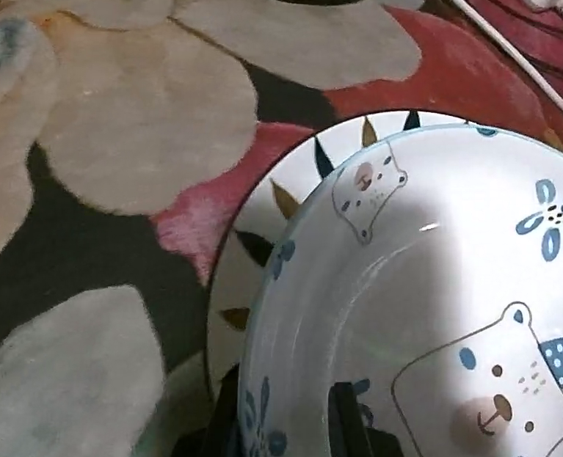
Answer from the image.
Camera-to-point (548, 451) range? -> 5.1 inches.
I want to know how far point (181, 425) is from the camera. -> 6.1 inches.
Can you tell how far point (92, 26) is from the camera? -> 8.9 inches.
